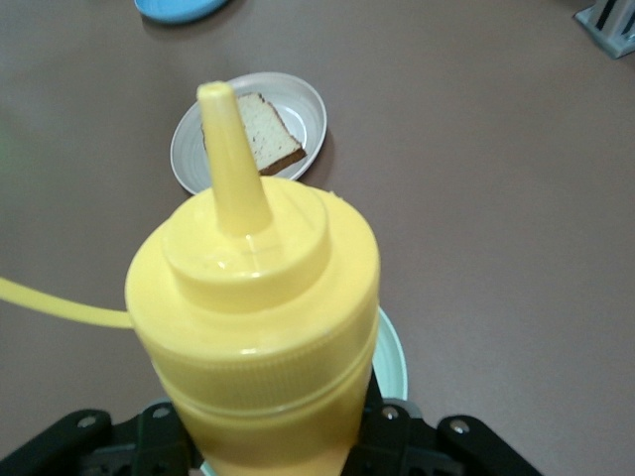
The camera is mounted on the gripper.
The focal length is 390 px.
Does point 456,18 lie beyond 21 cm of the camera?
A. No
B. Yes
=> B. Yes
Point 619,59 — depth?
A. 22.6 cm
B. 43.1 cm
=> B. 43.1 cm
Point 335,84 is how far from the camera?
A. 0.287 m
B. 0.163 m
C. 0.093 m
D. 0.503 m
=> D. 0.503 m
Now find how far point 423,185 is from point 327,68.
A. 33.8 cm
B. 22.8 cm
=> B. 22.8 cm
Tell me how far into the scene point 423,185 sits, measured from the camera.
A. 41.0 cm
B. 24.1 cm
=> A. 41.0 cm
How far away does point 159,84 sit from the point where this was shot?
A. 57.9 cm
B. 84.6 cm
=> A. 57.9 cm
